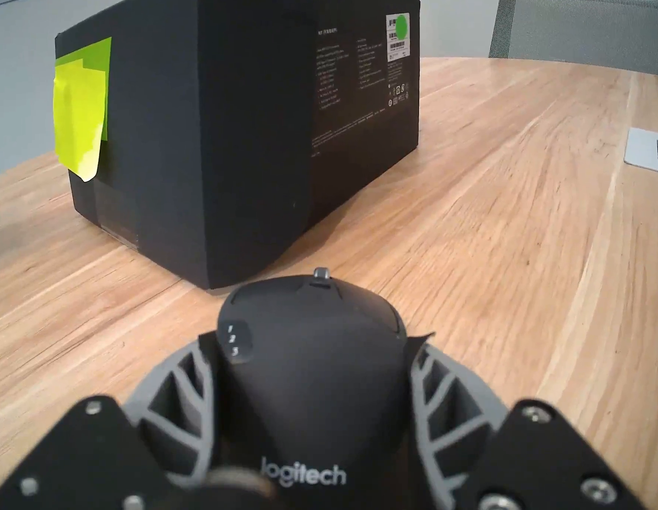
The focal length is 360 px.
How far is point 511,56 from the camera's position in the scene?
33.31 inches

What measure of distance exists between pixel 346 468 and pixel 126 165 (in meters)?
0.209

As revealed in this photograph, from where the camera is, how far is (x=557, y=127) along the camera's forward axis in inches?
14.17

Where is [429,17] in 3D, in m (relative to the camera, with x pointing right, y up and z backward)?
(0.729, 1.699, -2.394)

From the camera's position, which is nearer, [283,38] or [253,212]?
[283,38]

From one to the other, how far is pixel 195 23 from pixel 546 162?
285mm

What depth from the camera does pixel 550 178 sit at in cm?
26.7

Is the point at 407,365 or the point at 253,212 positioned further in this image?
the point at 253,212

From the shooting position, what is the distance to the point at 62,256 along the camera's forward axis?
0.252m

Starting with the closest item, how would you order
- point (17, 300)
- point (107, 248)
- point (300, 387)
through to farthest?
point (300, 387)
point (17, 300)
point (107, 248)

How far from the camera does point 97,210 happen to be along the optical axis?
260 millimetres

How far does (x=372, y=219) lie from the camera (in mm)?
247

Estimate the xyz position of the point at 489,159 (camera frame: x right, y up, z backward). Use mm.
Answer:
(141, 83, -307)

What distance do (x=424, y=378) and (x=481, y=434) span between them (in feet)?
0.069

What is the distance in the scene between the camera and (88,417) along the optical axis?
68mm

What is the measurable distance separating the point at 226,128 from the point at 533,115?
0.387 m

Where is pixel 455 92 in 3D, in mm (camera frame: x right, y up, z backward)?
(190, 242, -518)

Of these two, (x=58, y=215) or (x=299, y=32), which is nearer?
(x=299, y=32)

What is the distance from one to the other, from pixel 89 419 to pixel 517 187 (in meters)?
0.283

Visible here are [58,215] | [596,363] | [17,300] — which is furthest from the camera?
[58,215]

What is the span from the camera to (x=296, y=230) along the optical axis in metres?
0.198

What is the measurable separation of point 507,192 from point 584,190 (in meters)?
0.058

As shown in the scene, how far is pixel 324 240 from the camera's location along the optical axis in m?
0.231
